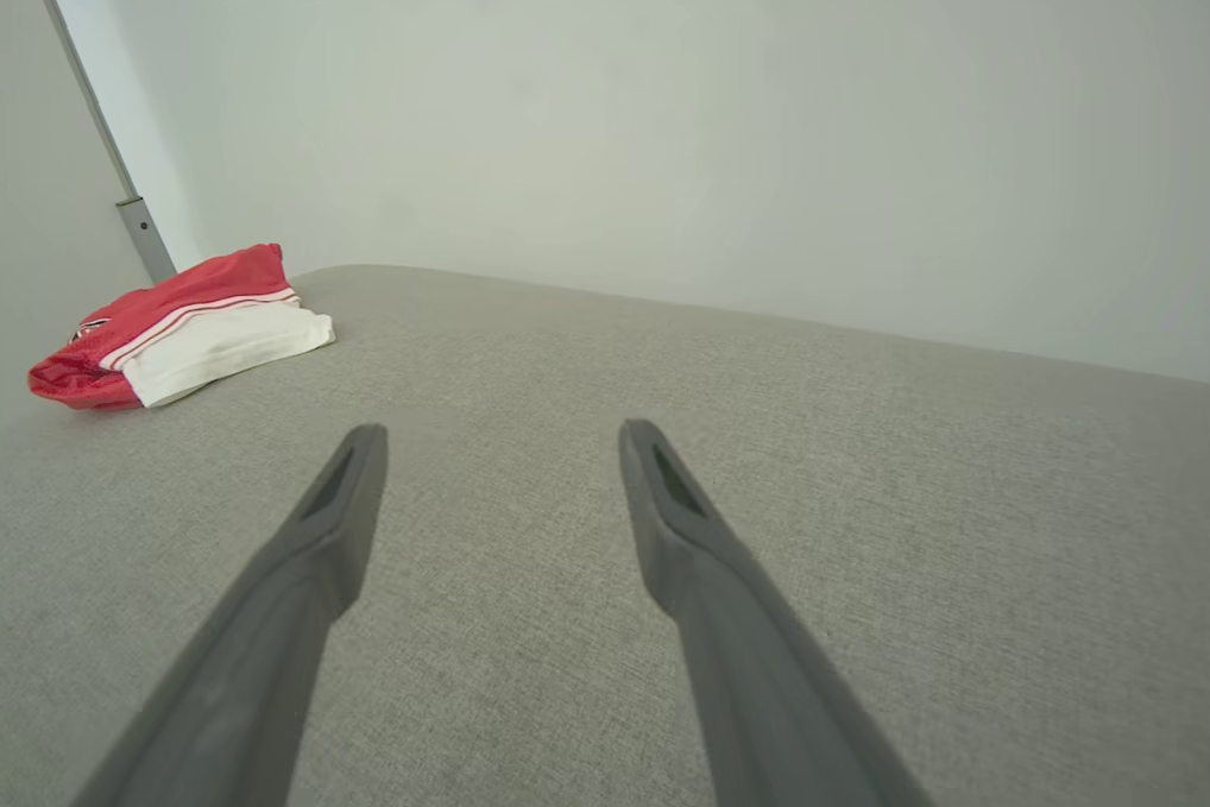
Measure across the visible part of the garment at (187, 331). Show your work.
True size: about 20.1 cm
Edges: (32, 389), (294, 292)
Apparent size = sqrt((294 - 32)^2 + (389 - 292)^2) = 279 px
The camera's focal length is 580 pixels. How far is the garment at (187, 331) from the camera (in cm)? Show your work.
Distance from the camera = focal length * true size / apparent size = 580 * 20.1 / 279 = 41.8 cm
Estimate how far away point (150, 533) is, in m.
0.28
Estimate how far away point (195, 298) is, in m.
0.45
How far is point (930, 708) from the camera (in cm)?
16.5
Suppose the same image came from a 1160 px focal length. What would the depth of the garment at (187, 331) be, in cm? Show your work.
Distance from the camera = focal length * true size / apparent size = 1160 * 20.1 / 279 = 83.6 cm
